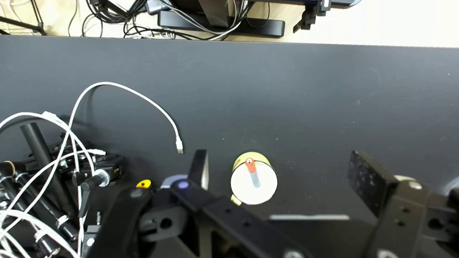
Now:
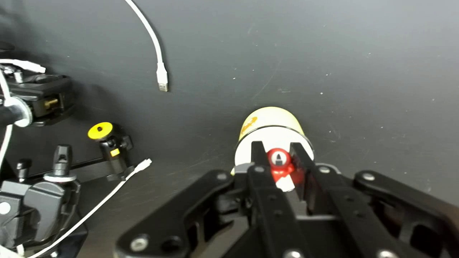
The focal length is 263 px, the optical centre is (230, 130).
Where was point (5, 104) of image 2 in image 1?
[93, 174]
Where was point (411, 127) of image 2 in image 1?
[335, 150]
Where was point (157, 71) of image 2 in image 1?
[176, 142]
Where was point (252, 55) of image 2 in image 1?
[231, 124]
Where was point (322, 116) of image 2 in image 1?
[281, 153]
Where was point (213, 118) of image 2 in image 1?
[214, 165]
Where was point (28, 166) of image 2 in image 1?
[101, 213]
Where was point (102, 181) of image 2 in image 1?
hidden
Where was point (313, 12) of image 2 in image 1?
[260, 96]
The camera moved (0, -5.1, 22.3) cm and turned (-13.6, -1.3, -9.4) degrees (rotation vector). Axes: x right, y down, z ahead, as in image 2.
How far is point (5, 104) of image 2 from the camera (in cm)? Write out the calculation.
Same point in image 1: (93, 174)
Lens distortion: small
Corrected for the turn = (93, 174) rotated by (13.6, 1.3, 9.4) degrees = (100, 89)
Shift in x = 100 - 5 = 95 px
Pixels from centre = 100 - 230 = -130 px
Depth = (focal length * move right - pixels from centre * move ahead) / shift = (263 * 0 - (-130) * 22.3) / 95 = (0 - (-2899)) / 95 = 2899 / 95 = 30.5 cm
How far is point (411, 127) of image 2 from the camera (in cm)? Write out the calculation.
Same point in image 1: (335, 150)
Lens distortion: small
Corrected for the turn = (335, 150) rotated by (13.6, 1.3, 9.4) degrees = (343, 105)
Shift in x = 343 - 411 = -68 px
Pixels from centre = 343 - 230 = 113 px
Depth = (focal length * move right - pixels from centre * move ahead) / shift = (263 * 0 - 113 * 22.3) / (-68) = (0 - 2519.9) / (-68) = -2519.9 / (-68) = 37.1 cm
